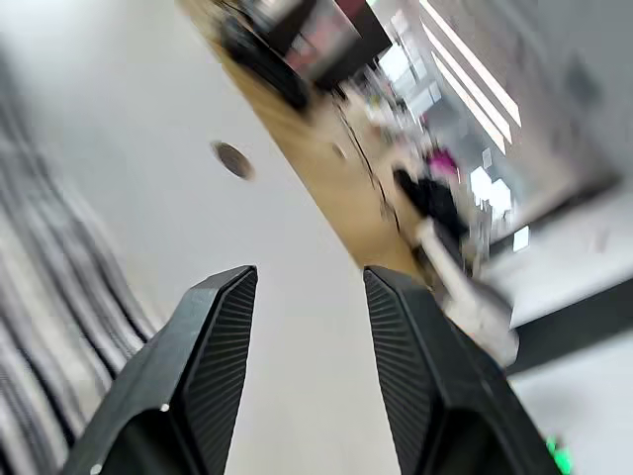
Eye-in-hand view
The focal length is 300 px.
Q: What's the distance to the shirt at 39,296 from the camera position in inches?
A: 5.2 inches
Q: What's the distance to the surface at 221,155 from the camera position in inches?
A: 11.9 inches
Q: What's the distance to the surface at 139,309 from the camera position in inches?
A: 6.2 inches
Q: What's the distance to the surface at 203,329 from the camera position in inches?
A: 2.5 inches
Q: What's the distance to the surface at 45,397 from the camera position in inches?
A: 4.5 inches
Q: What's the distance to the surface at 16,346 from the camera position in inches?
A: 4.6 inches
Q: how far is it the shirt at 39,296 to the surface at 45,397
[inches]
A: 1.7 inches
